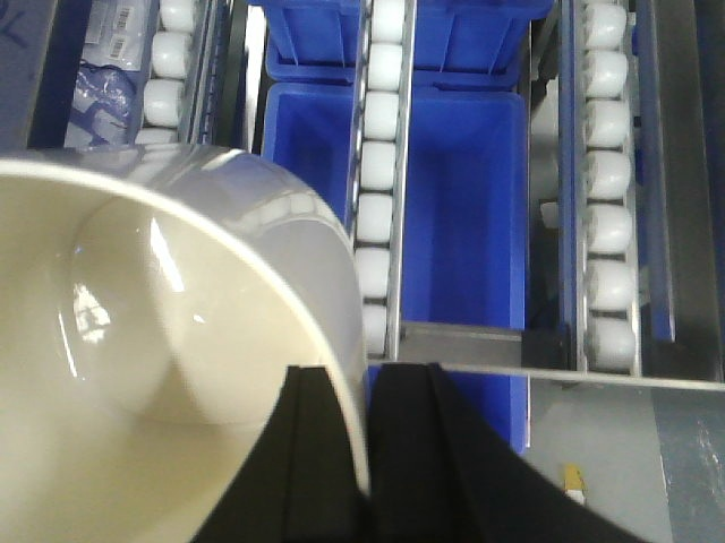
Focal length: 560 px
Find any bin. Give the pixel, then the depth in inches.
(148, 373), 6.8in
